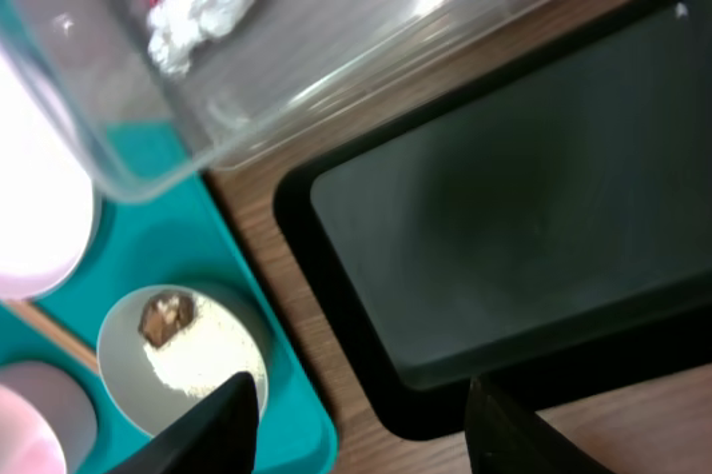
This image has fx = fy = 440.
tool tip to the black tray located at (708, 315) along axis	5.5 inches
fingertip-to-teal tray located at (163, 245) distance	10.3 inches
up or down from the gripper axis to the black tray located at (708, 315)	down
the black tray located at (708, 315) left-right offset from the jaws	8.0 inches to the right
